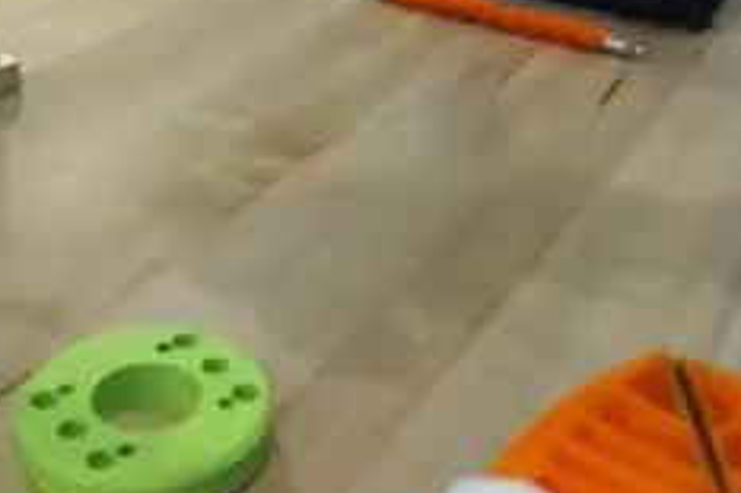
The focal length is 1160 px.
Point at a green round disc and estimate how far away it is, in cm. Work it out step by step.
Location: (141, 421)
Edge pixels: (14, 426), (268, 426)
Apparent span = 268 − 14 = 254 px
Physical span ≈ 8.6 cm
Distance from the camera = focal length × physical span ÷ apparent span = 1160 × 8.6 ÷ 254 = 39.3 cm
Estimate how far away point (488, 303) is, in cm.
50.2
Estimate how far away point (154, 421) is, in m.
0.423
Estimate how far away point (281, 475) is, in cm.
40.9
